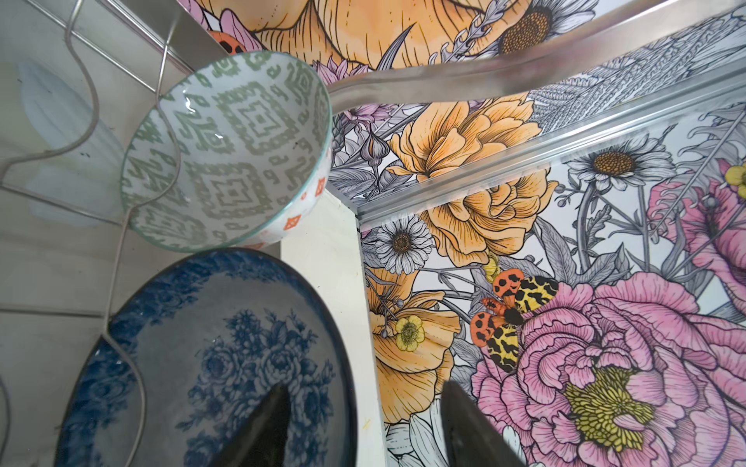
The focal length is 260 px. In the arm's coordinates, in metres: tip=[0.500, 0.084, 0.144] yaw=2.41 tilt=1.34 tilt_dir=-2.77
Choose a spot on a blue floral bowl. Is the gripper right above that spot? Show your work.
Blue floral bowl: at (210, 364)
Where the gripper would land: (198, 409)
Gap right in the picture ≈ -0.003 m
Gap up in the picture ≈ 0.019 m
Picture right, in the arm's axes = (cos(yaw), sin(yaw)) = (cos(2.41), sin(2.41)) = (-0.744, 0.668)
Picture up, in the arm's axes = (-sin(yaw), cos(yaw)) = (-0.668, -0.744)
Move = gap right × picture right + gap up × picture up = -0.003 × (-0.744, 0.668) + 0.019 × (-0.668, -0.744) = (-0.010, -0.016) m
New position = tip + move = (0.500, 0.084) + (-0.010, -0.016) = (0.490, 0.068) m
Distance to move = √((-0.010)² + (-0.016)²) = 0.019 m
Lined up (within 0.02 m)? 0.019 < 0.02, so yes
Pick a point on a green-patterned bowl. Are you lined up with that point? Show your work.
Green-patterned bowl: at (226, 149)
Where the gripper would land: (198, 409)
Gap right in the picture ≈ -0.037 m (measured parallel to the ground, though from here the point appears right of the landing spot)
Gap up in the picture ≈ 0.141 m
Picture right, in the arm's axes = (cos(yaw), sin(yaw)) = (cos(2.41), sin(2.41)) = (-0.744, 0.668)
Picture up, in the arm's axes = (-sin(yaw), cos(yaw)) = (-0.668, -0.744)
Move = gap right × picture right + gap up × picture up = -0.037 × (-0.744, 0.668) + 0.141 × (-0.668, -0.744) = (-0.067, -0.130) m
New position = tip + move = (0.500, 0.084) + (-0.067, -0.130) = (0.433, -0.046) m
Distance to move = √((-0.067)² + (-0.130)²) = 0.146 m
Lined up (within 0.02 m)? 0.146 ≥ 0.02, so no
